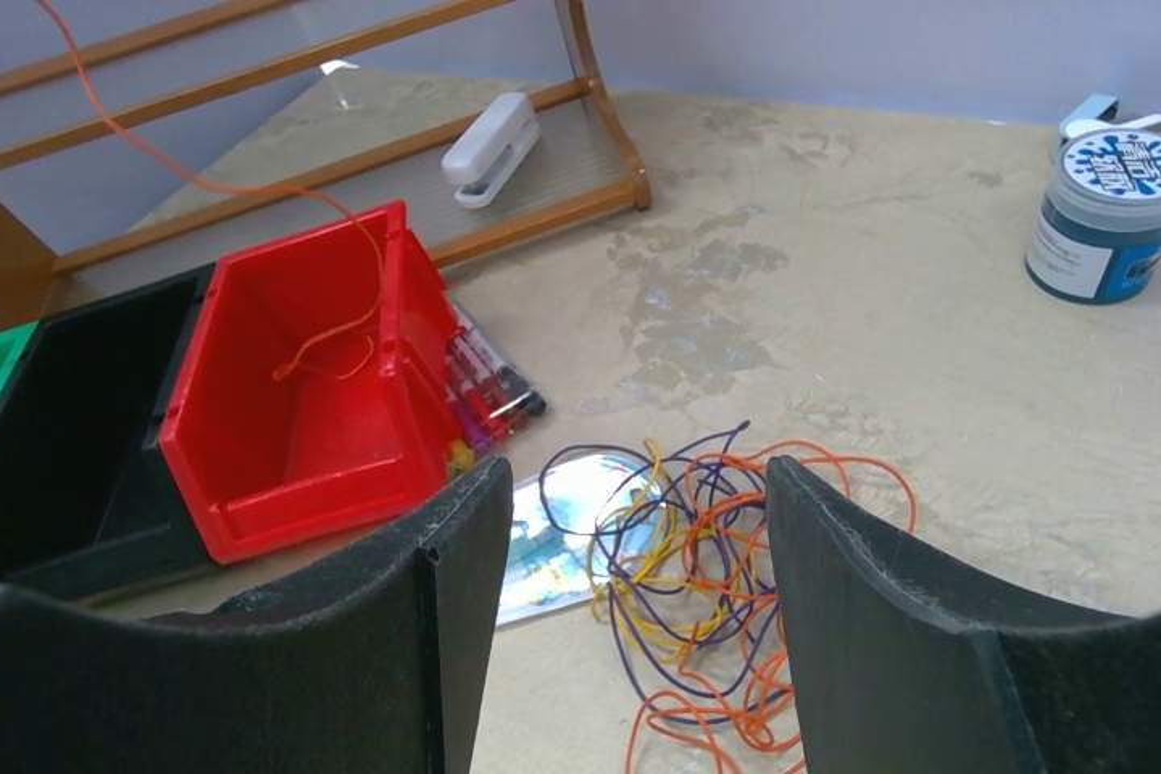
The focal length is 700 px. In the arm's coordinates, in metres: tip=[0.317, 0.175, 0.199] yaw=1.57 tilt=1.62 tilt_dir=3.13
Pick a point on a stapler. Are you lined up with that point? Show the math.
Stapler: at (482, 160)
Where the gripper would land if it went straight down: (733, 728)
Gap right in the image ≈ -0.144 m
Gap up in the image ≈ 0.378 m
Image right, in the arm's axes = (cos(yaw), sin(yaw)) = (cos(1.57), sin(1.57)) = (0.001, 1.000)
Image up, in the arm's axes = (-sin(yaw), cos(yaw)) = (-1.000, 0.001)
Move = gap right × image right + gap up × image up = -0.144 × (0.001, 1.000) + 0.378 × (-1.000, 0.001) = (-0.378, -0.144) m
Goal = tip + move = (0.317, 0.175) + (-0.378, -0.144) = (-0.061, 0.031) m
Distance to move = √((-0.378)² + (-0.144)²) = 0.404 m
Lined up (within 0.02 m)? 0.404 ≥ 0.02, so no
